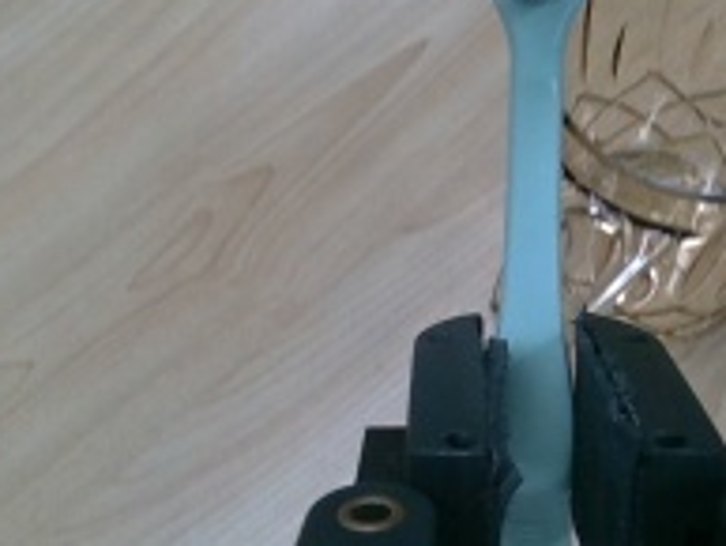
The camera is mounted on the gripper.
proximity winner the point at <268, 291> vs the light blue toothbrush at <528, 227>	the light blue toothbrush at <528, 227>
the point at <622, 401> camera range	8.3 cm
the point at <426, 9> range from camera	30.7 cm
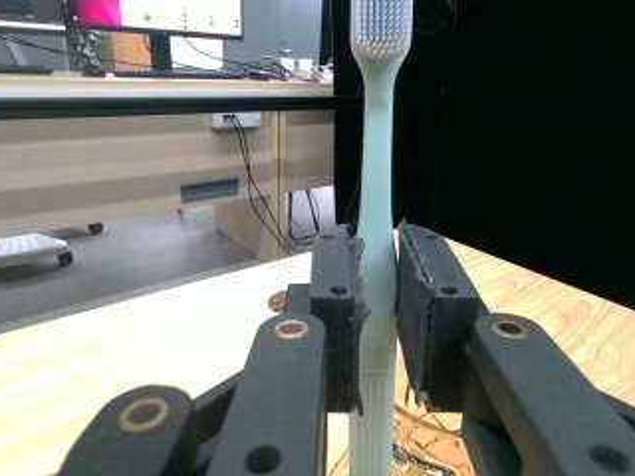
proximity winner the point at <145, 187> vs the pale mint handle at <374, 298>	the pale mint handle at <374, 298>
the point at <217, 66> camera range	182.0 cm
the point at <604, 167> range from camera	98.2 cm
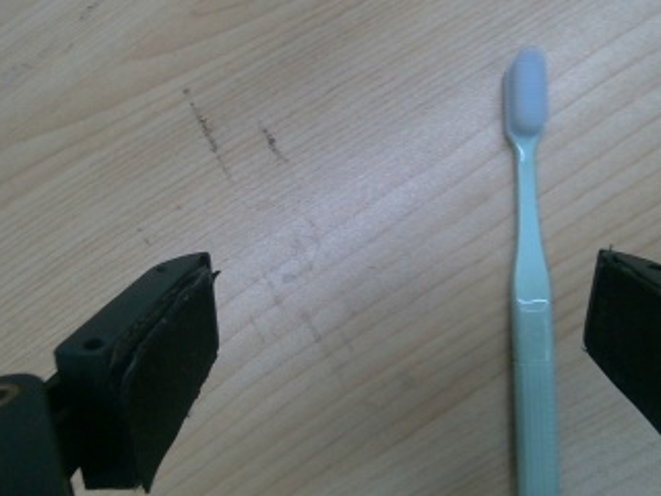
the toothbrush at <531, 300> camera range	14.6 cm
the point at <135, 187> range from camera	18.5 cm
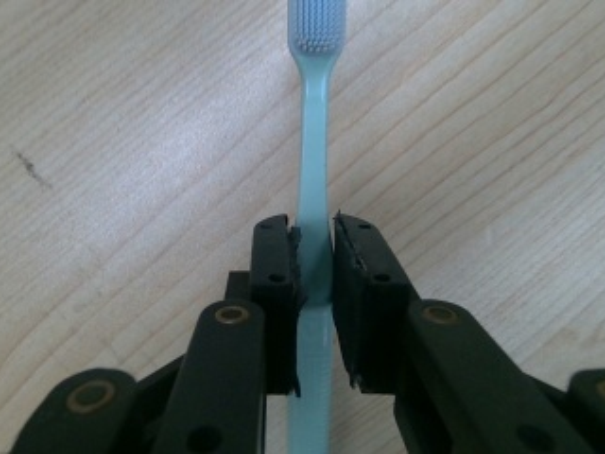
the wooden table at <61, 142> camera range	13.4 cm
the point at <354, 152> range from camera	13.9 cm
